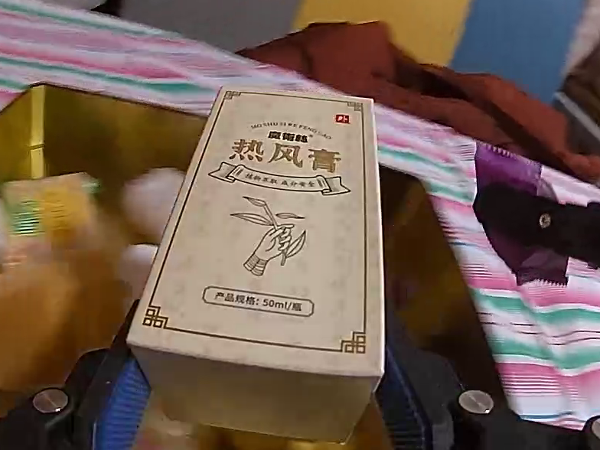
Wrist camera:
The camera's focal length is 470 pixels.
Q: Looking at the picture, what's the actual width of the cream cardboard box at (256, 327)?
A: roughly 0.049 m
